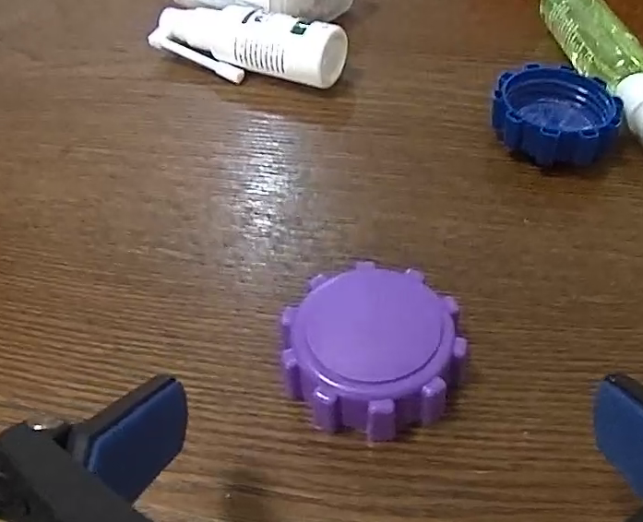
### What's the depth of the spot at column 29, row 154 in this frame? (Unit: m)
0.281 metres

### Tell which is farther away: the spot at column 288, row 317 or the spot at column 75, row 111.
The spot at column 75, row 111

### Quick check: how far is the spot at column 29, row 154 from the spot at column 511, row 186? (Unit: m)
0.203 metres

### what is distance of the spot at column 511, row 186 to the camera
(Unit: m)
0.254 metres

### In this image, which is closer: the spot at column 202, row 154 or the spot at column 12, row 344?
The spot at column 12, row 344

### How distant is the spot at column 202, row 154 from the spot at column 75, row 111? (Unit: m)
0.077 metres

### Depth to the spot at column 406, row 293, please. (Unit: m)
0.197 metres

